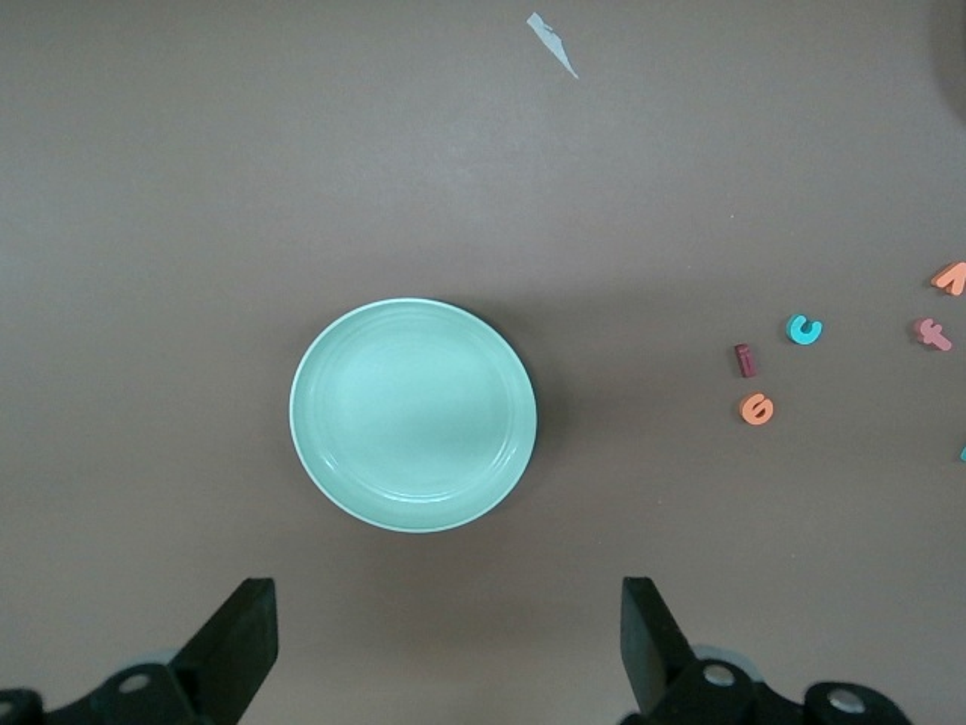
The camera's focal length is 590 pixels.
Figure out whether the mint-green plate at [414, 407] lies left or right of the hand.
Left
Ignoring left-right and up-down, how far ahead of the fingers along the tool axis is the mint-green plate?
32.3 centimetres
